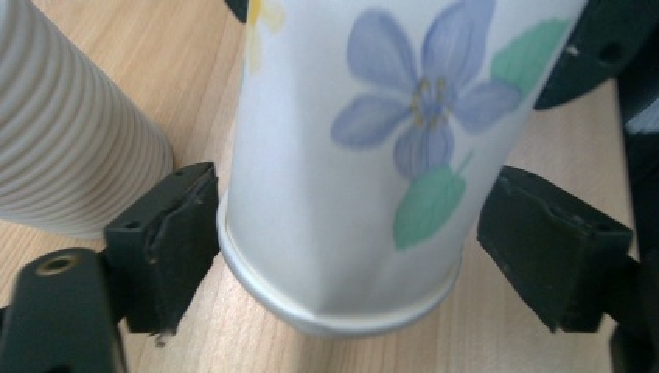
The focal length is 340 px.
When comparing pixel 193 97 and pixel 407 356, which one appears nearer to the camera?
pixel 407 356

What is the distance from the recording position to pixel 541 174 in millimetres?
174

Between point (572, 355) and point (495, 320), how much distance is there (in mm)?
34

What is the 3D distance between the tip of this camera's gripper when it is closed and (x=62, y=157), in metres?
0.098

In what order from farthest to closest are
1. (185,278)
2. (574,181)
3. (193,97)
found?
(193,97) → (574,181) → (185,278)

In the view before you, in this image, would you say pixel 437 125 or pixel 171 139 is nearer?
pixel 437 125

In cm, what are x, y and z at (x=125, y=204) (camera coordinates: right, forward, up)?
(-9.4, 15.4, -0.8)

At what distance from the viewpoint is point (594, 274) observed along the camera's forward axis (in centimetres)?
6.5

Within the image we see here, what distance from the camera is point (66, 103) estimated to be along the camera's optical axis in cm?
11.2

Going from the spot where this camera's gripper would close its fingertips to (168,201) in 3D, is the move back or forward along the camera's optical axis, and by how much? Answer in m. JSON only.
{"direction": "back", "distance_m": 0.036}

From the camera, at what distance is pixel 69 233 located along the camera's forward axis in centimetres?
15.6

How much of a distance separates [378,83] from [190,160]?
16.6 cm

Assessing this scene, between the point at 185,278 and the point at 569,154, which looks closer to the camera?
the point at 185,278

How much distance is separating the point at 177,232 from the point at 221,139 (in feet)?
0.408

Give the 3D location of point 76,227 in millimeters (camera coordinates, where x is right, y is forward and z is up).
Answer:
(-112, 148, -18)

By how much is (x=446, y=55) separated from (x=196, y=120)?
180mm

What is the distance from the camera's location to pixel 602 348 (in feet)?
0.479

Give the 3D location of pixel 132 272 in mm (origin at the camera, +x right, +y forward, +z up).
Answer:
(-37, 64, -16)

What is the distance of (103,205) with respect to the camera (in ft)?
0.474

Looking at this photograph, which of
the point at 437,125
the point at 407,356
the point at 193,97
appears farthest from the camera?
the point at 193,97

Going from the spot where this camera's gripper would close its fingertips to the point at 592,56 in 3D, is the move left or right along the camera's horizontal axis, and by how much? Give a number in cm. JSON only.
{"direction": "right", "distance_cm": 3.8}

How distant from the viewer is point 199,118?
192 millimetres

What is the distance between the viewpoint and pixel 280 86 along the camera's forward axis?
46 mm

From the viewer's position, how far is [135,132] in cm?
14.9

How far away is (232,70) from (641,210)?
0.807 ft

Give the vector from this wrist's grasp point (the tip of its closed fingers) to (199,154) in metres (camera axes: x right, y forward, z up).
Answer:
(-0.076, 0.077, 0.013)
